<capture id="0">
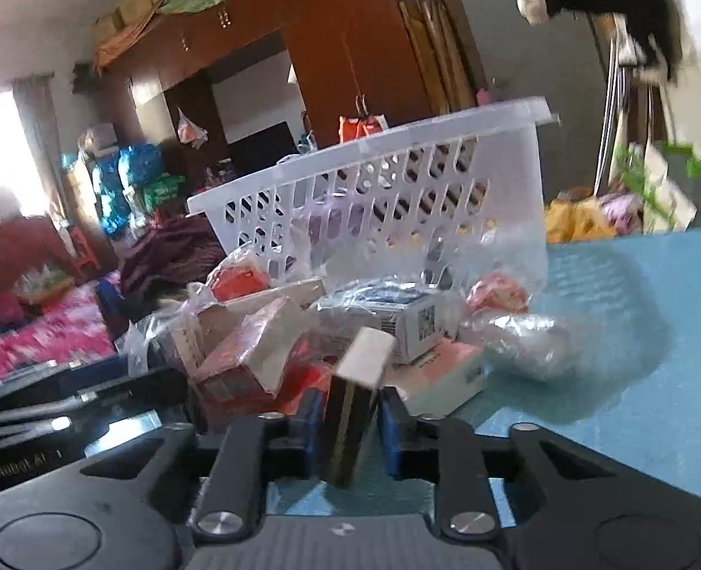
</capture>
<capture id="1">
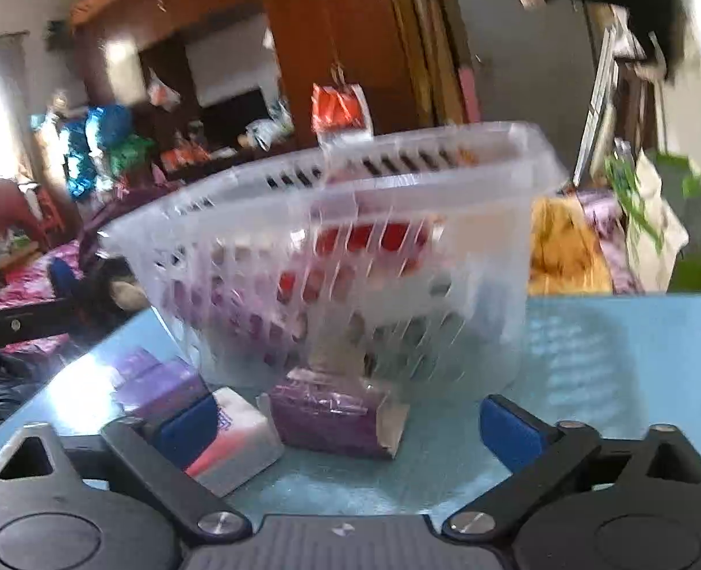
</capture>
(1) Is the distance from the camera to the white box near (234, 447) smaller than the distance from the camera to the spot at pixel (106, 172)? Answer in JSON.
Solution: {"answer": true}
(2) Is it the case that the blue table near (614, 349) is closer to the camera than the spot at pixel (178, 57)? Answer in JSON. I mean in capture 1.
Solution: {"answer": true}
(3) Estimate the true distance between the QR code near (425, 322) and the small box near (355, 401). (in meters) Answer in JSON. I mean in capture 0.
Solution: {"answer_m": 0.08}
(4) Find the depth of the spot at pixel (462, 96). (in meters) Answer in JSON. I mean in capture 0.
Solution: {"answer_m": 2.47}
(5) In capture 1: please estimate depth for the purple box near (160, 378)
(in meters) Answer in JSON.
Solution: {"answer_m": 0.24}
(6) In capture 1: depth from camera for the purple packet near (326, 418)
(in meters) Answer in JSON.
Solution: {"answer_m": 0.20}
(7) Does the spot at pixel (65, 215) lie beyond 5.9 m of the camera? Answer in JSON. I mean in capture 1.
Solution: {"answer": false}
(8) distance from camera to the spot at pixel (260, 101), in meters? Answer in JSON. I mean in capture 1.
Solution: {"answer_m": 2.80}
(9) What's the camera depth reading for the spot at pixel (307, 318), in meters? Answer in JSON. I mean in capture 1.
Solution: {"answer_m": 0.23}
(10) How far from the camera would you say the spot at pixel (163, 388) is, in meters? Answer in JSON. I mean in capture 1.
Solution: {"answer_m": 0.23}
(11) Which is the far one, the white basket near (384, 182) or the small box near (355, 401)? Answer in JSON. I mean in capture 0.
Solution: {"answer": "white basket"}
